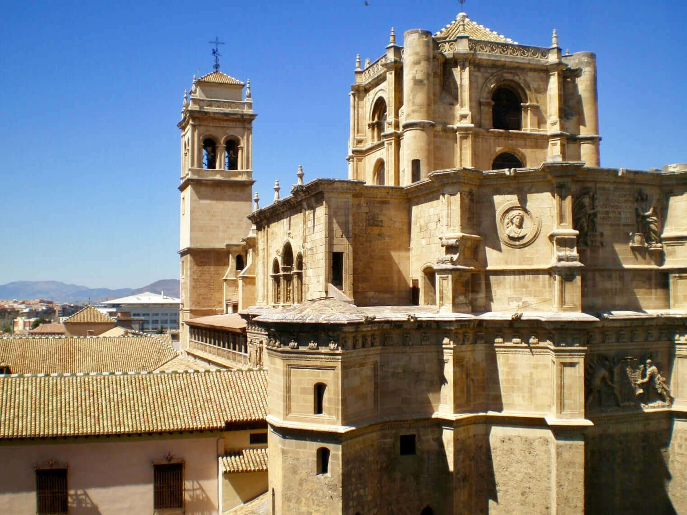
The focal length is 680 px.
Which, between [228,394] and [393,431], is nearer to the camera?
[393,431]

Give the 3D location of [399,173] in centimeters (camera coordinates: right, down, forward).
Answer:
(200, -301, 2449)

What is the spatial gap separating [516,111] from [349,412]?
13.4 meters

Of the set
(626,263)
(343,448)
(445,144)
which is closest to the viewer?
(343,448)

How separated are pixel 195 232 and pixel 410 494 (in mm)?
27430

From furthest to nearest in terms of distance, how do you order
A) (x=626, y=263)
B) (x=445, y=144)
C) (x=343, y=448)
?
1. (x=445, y=144)
2. (x=626, y=263)
3. (x=343, y=448)

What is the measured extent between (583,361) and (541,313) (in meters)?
1.65

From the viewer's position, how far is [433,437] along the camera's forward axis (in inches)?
752

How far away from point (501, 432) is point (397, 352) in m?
3.73

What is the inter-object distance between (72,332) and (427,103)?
5102cm

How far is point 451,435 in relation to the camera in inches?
743

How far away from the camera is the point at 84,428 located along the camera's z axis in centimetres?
2101

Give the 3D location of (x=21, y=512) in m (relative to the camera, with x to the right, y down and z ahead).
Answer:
(-9.84, 7.79, 20.89)

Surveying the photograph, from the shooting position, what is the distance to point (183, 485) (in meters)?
21.8

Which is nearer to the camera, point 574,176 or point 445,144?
point 574,176

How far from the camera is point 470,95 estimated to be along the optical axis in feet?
78.2

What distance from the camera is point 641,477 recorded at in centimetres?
1983

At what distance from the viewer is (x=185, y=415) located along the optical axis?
22061 millimetres

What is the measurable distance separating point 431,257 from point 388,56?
808 centimetres

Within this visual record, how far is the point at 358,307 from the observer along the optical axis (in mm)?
19813

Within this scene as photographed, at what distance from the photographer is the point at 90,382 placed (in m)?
23.2

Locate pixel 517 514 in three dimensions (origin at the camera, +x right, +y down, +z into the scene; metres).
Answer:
(4.80, 7.07, 18.80)
